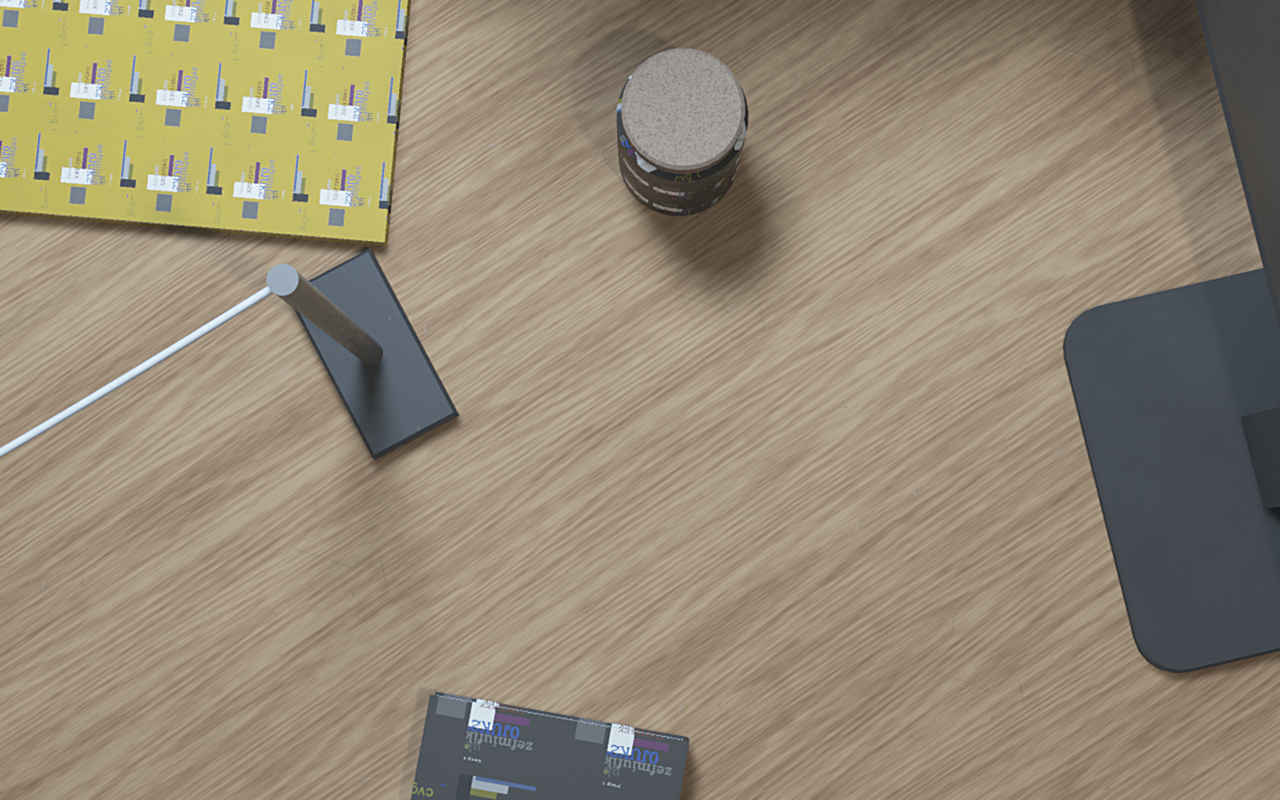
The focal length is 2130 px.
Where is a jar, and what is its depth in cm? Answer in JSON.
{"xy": [681, 131], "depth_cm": 113.0}
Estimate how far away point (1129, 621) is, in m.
1.242
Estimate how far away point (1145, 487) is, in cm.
124.1
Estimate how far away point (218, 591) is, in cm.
124.6
